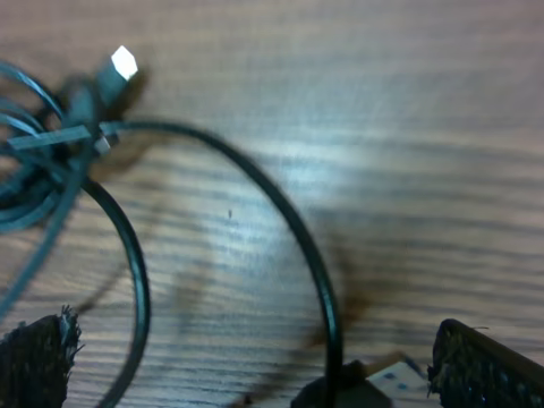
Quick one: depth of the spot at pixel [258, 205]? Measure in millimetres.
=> 145 mm
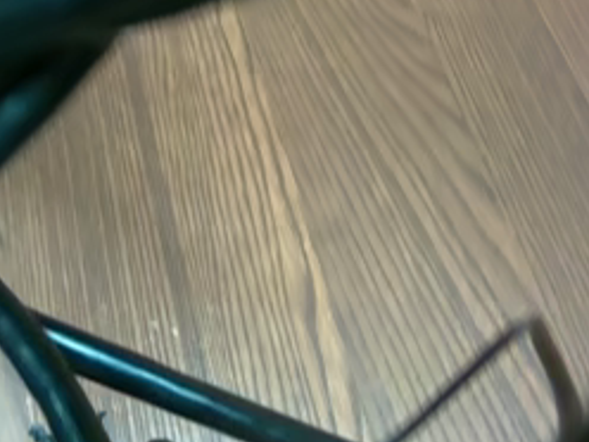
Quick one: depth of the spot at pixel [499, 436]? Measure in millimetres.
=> 417 mm
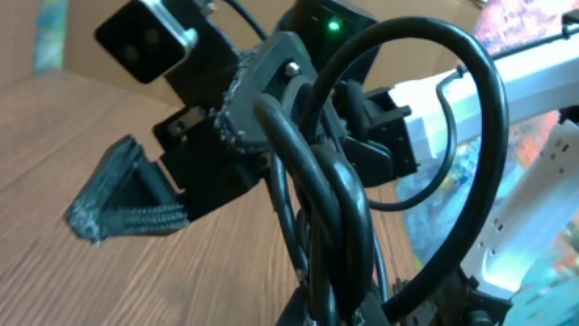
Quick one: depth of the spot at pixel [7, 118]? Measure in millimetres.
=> 759 mm
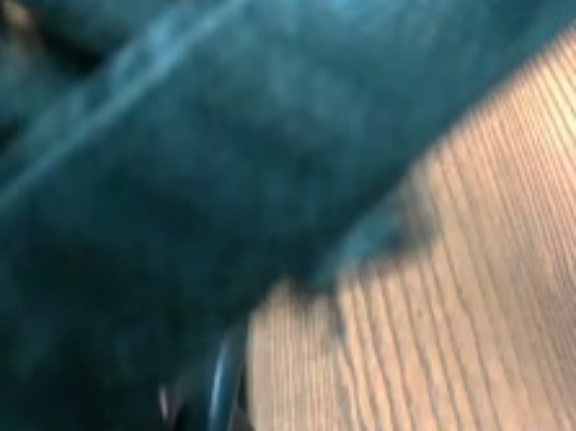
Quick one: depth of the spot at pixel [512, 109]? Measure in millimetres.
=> 583 mm
